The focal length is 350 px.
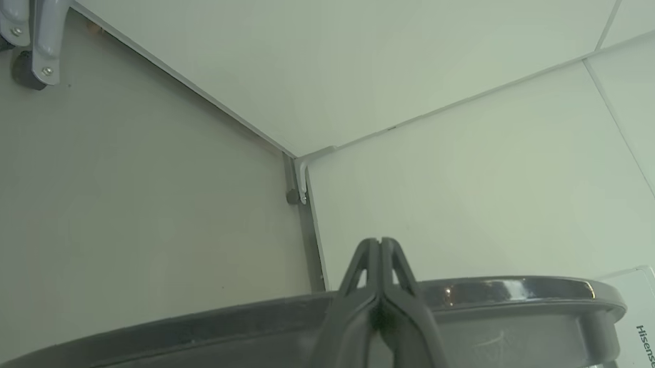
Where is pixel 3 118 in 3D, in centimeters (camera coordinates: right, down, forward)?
(-56.2, -11.5, 66.3)

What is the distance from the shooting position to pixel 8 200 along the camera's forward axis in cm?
61.9

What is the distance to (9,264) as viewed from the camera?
1.900ft

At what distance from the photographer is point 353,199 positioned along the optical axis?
1197mm

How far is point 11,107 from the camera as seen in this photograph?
0.686 m

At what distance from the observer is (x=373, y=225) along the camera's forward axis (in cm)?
112.4

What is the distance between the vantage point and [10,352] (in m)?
0.529

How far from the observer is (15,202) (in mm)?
627

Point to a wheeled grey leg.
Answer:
(26, 19)

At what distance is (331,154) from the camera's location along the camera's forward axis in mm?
1331
